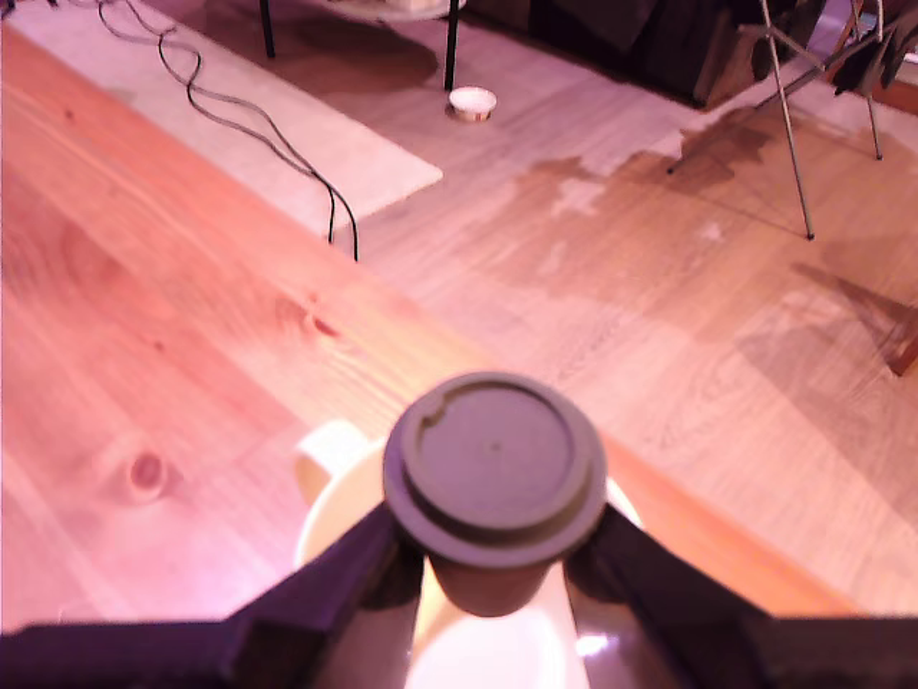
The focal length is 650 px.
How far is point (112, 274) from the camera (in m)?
0.32
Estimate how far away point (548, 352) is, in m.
1.30
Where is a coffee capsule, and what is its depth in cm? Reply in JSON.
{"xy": [495, 471], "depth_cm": 9.6}
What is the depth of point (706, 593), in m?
0.08
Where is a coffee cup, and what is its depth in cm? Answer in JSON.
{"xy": [337, 495], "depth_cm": 15.7}
